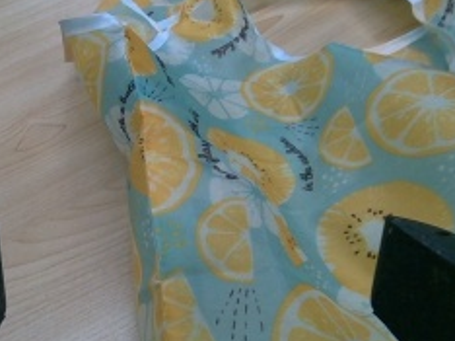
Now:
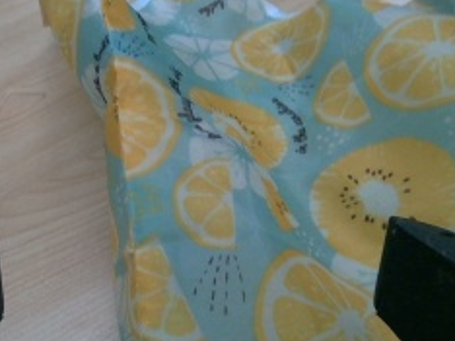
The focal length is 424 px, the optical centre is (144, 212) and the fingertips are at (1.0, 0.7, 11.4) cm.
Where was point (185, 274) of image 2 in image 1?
[208, 305]
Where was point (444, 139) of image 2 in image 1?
[438, 185]
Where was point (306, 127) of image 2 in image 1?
[312, 166]
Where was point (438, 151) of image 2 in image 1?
[433, 195]
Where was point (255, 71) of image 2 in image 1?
[264, 110]
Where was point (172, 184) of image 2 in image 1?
[194, 221]
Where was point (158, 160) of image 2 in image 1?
[181, 199]
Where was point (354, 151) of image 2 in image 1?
[357, 191]
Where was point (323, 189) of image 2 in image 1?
[329, 226]
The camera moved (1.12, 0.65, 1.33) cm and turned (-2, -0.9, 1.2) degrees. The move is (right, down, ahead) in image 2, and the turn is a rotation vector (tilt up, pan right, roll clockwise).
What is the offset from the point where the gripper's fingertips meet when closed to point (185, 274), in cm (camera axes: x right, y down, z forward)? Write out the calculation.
In image 1: (208, 305)
Lens distortion: small
Corrected for the turn = (208, 305) rotated by (2, 0.9, -1.2) degrees = (216, 288)
Disparity in x = 216 - 185 = 31 px
Pixels from centre = 216 - 144 = 72 px
Depth = (focal length × move right - pixels from centre × move ahead) / disparity = (424 × 1.12 - 72 × 1.33) / 31 = (474.88 - 95.76) / 31 = 379.12 / 31 = 12.2 cm
Right of the camera = (x - centre x) × depth / focal length = (185 - 144) × 12.2 / 424 = 1.2 cm
Down from the camera = (y - centre y) × depth / focal length = (274 - 212) × 12.2 / 424 = 1.8 cm
From the fingertips = (right, down, depth) - fingertips = (1.2, 1.8, 12.2) - (1.0, 0.7, 11.4) = (0.2, 1.1, 0.8) cm
Would the fingertips close on that exact spot? maybe
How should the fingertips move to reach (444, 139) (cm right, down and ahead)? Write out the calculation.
In image 1: (438, 185)
Lens distortion: small
Corrected for the turn = (438, 185) rotated by (2, 0.9, -1.2) degrees = (448, 163)
Disparity in y = 163 - 139 = 24 px
Pixels from centre = 163 - 212 = -49 px
Depth = (focal length × move down - pixels from centre × move ahead) / disparity = (424 × 0.65 - (-49) × 1.33) / 24 = (275.6 - (-65.17)) / 24 = 340.77 / 24 = 14.2 cm
Right of the camera ≈ 10.2 cm
Down from the camera ≈ -2.5 cm
From the fingertips = (right, down, depth) - fingertips = (10.2, -2.5, 14.2) - (1.0, 0.7, 11.4) = (9.2, -3.2, 2.8) cm
Would the fingertips close on that exact spot? no
